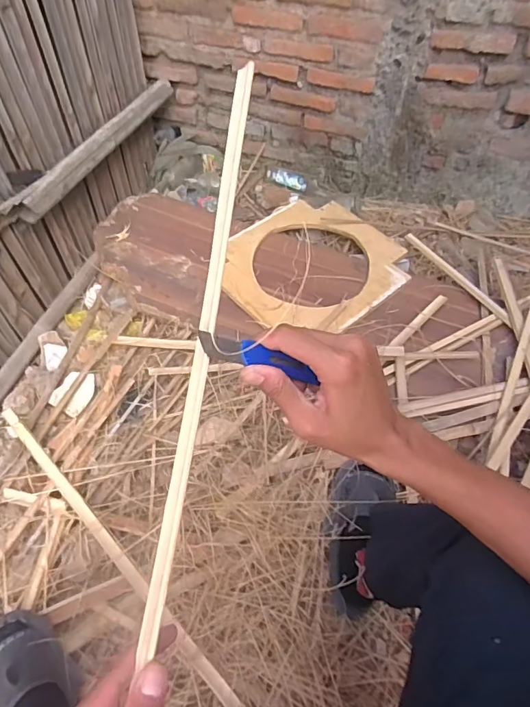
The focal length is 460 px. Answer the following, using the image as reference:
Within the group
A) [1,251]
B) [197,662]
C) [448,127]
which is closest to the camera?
[197,662]

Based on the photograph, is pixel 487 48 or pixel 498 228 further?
pixel 498 228

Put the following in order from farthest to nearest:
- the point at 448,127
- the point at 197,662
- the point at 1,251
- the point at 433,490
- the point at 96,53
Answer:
the point at 448,127, the point at 96,53, the point at 1,251, the point at 197,662, the point at 433,490

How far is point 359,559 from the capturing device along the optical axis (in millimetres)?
763

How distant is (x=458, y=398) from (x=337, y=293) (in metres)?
0.407

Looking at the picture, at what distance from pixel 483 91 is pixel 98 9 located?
1.035 metres

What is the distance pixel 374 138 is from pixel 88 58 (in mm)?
827

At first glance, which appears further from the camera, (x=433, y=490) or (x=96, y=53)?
(x=96, y=53)

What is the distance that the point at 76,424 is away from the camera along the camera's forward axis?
3.349 ft

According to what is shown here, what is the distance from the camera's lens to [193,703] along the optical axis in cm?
74.5

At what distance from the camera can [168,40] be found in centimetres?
142.3

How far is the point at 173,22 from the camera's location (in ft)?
4.536

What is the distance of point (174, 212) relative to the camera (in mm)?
1428

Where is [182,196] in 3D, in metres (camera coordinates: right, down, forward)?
(-0.276, -0.526, 1.525)

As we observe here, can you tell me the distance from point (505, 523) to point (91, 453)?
83.9 centimetres

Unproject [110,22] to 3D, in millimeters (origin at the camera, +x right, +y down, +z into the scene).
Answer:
(-401, -859, 1185)

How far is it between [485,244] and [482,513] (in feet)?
3.975

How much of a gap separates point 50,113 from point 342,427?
3.646 feet

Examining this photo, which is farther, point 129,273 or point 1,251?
point 129,273

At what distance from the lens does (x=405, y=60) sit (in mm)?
1236

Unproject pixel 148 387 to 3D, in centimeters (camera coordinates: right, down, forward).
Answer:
(-27.4, 8.0, 107.0)

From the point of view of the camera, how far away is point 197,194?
1.511 metres

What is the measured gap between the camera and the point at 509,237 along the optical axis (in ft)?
4.639
